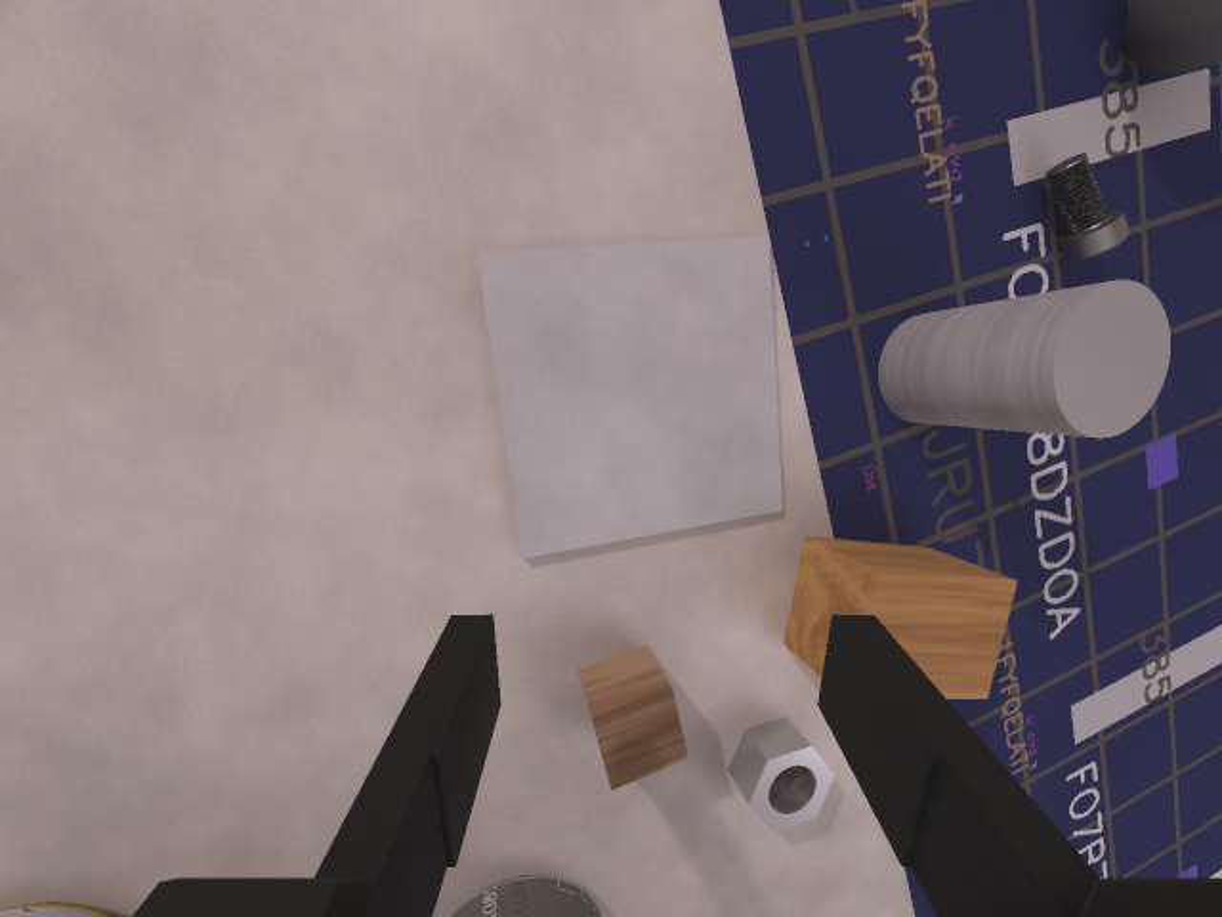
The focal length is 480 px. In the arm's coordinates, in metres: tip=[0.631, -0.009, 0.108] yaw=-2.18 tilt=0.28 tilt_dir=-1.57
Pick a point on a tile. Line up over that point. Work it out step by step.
Tile: at (634, 386)
Spot straight below the gripper: (592, 545)
Gap right in the image: about 0.014 m
Gap up in the image: about 0.055 m
Image right, in the arm's axes = (cos(yaw), sin(yaw)) = (cos(-2.18), sin(-2.18)) = (-0.572, -0.820)
Image up, in the arm's axes = (-sin(yaw), cos(yaw)) = (0.820, -0.572)
Move = gap right * image right + gap up * image up = 0.014 * (-0.572, -0.820) + 0.055 * (0.820, -0.572) = (0.037, -0.043) m
New position = tip + move = (0.631, -0.009) + (0.037, -0.043) = (0.668, -0.052) m
Length of the move = sqrt(0.037^2 + (-0.043)^2) = 0.057 m
Lined up before the move (within 0.02 m)? 0.057 >= 0.02, so no
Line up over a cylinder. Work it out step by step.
Cylinder: at (1033, 362)
Spot straight below the gripper: (592, 545)
Gap right in the image: about 0.111 m
Gap up in the image: about 0.061 m
Image right, in the arm's axes = (cos(yaw), sin(yaw)) = (cos(-2.18), sin(-2.18)) = (-0.572, -0.820)
Image up, in the arm's axes = (-sin(yaw), cos(yaw)) = (0.820, -0.572)
Move = gap right * image right + gap up * image up = 0.111 * (-0.572, -0.820) + 0.061 * (0.820, -0.572) = (-0.013, -0.126) m
New position = tip + move = (0.631, -0.009) + (-0.013, -0.126) = (0.618, -0.135) m
Length of the move = sqrt((-0.013)^2 + (-0.126)^2) = 0.127 m
Lined up before the move (within 0.02 m)? 0.127 >= 0.02, so no
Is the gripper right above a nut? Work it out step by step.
Nut: at (793, 786)
Spot straight below the gripper: (592, 545)
Gap right in the image: about 0.080 m
Gap up in the image: about -0.104 m
Image right, in the arm's axes = (cos(yaw), sin(yaw)) = (cos(-2.18), sin(-2.18)) = (-0.572, -0.820)
Image up, in the arm's axes = (-sin(yaw), cos(yaw)) = (0.820, -0.572)
Move = gap right * image right + gap up * image up = 0.080 * (-0.572, -0.820) + (-0.104) * (0.820, -0.572) = (-0.131, -0.006) m
New position = tip + move = (0.631, -0.009) + (-0.131, -0.006) = (0.500, -0.015) m
Length of the move = sqrt((-0.131)^2 + (-0.006)^2) = 0.131 m
Lined up (within 0.02 m)? 0.131 >= 0.02, so no
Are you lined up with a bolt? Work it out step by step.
Bolt: at (1083, 211)
Spot straight below the gripper: (592, 545)
Gap right in the image: about 0.184 m
Gap up in the image: about 0.120 m
Image right, in the arm's axes = (cos(yaw), sin(yaw)) = (cos(-2.18), sin(-2.18)) = (-0.572, -0.820)
Image up, in the arm's axes = (-sin(yaw), cos(yaw)) = (0.820, -0.572)
Move = gap right * image right + gap up * image up = 0.184 * (-0.572, -0.820) + 0.120 * (0.820, -0.572) = (-0.007, -0.220) m
New position = tip + move = (0.631, -0.009) + (-0.007, -0.220) = (0.624, -0.229) m
Length of the move = sqrt((-0.007)^2 + (-0.220)^2) = 0.220 m
Lined up (within 0.02 m)? 0.220 >= 0.02, so no
